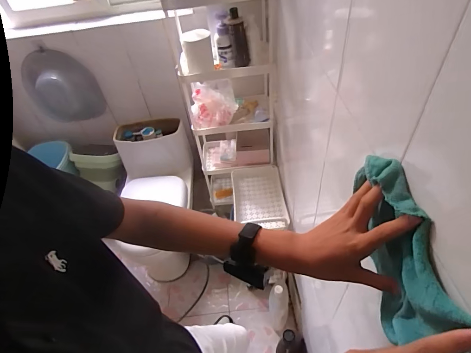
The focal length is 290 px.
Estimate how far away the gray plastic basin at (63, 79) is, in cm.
143.3
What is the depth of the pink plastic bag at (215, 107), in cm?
113.3
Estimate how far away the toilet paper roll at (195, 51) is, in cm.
97.5
